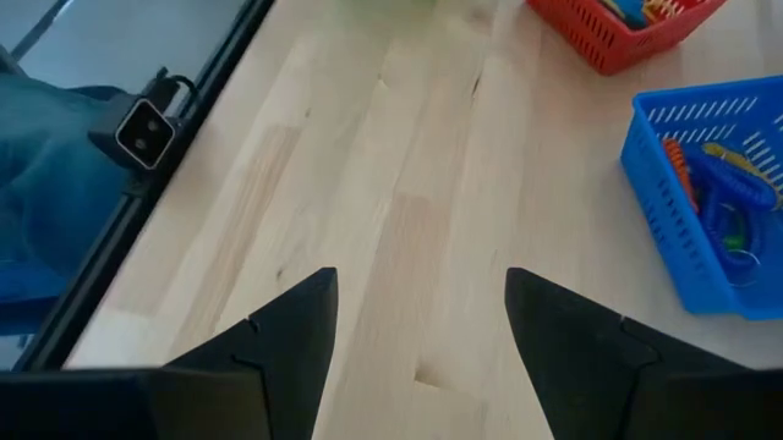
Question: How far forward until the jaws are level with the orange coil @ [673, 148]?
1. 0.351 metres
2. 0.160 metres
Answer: 2. 0.160 metres

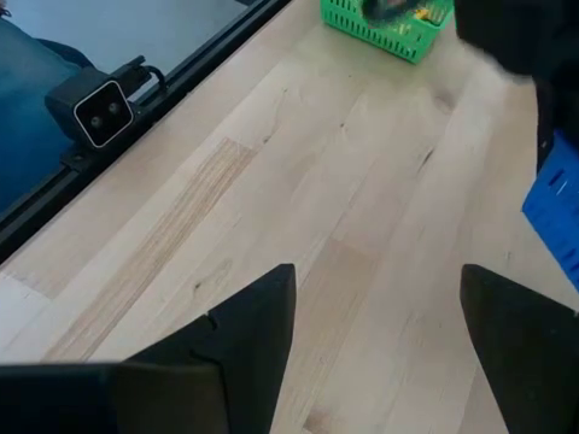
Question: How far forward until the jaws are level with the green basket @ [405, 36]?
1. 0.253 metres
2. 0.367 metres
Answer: 2. 0.367 metres

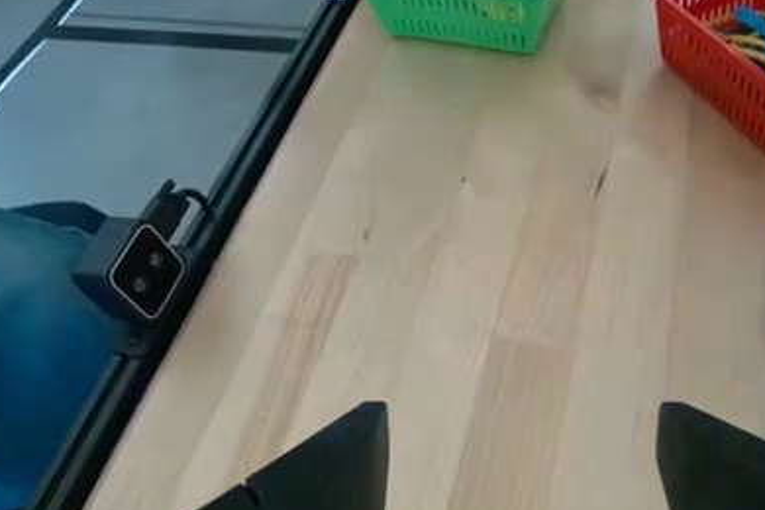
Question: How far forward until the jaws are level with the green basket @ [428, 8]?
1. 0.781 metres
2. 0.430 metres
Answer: 2. 0.430 metres

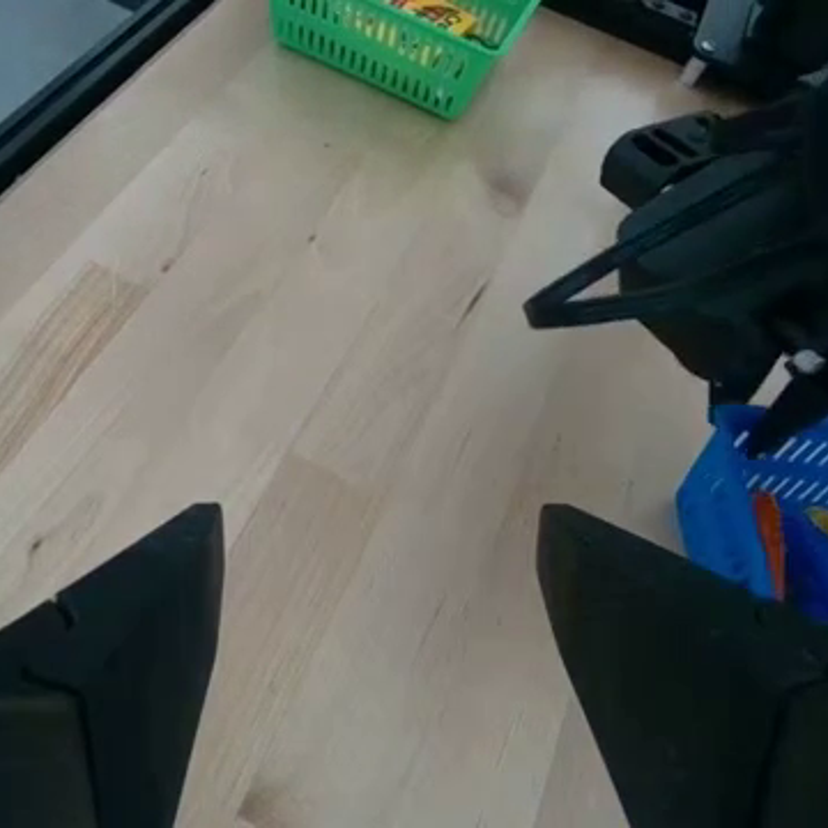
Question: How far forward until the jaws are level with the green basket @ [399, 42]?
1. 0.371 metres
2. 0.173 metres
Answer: 1. 0.371 metres

